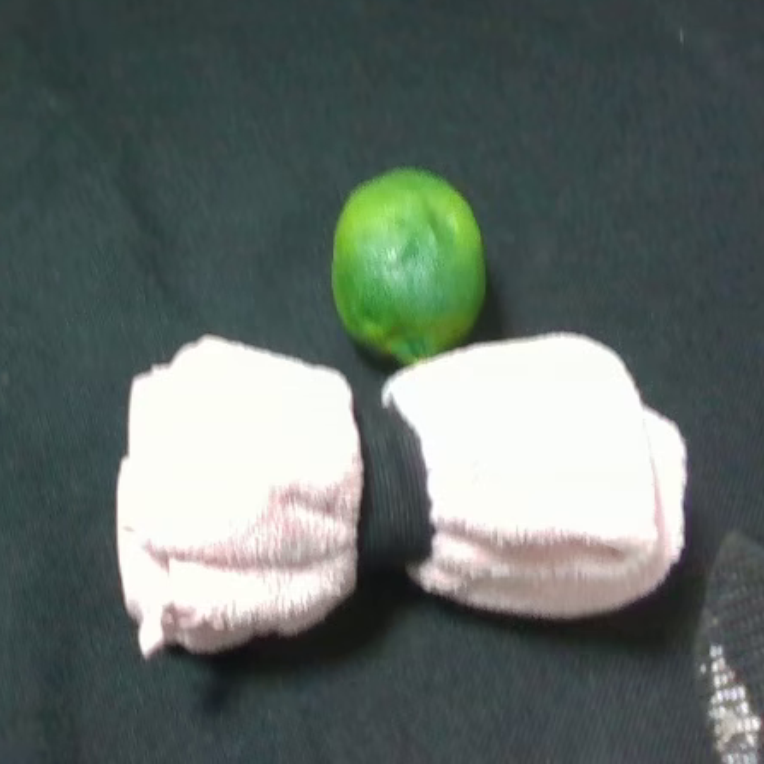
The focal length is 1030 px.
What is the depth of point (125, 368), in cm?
42.1
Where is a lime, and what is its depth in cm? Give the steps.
Position in the image: (407, 272)
Edges: (332, 266), (484, 266)
Span in the image = 484 - 332 = 152 px
Real span ≈ 5.8 cm
Distance from the camera = focal length · real span / span in the image = 1030 · 5.8 / 152 = 39.3 cm
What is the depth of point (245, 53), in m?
0.54
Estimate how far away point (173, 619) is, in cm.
32.1
